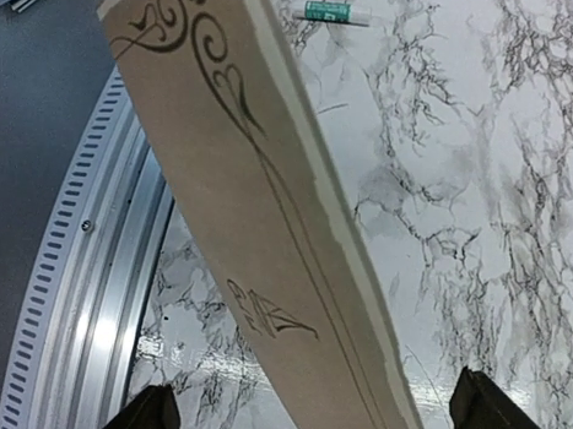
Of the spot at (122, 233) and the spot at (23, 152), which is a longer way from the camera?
the spot at (23, 152)

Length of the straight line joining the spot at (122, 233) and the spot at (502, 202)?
32.5 cm

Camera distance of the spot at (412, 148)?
34.9 cm

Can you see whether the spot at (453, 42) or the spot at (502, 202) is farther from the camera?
the spot at (453, 42)

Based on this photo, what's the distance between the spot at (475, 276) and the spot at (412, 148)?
12.1 cm

